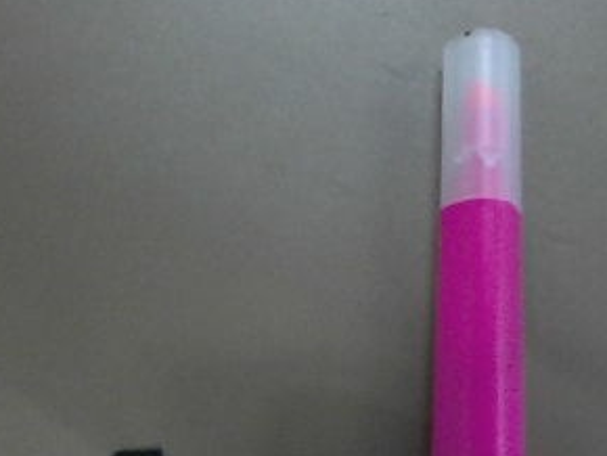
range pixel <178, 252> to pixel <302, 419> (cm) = 3.8
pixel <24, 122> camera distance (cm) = 19.4
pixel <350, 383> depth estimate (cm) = 18.0
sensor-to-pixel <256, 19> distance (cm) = 20.2
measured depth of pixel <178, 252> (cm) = 18.7
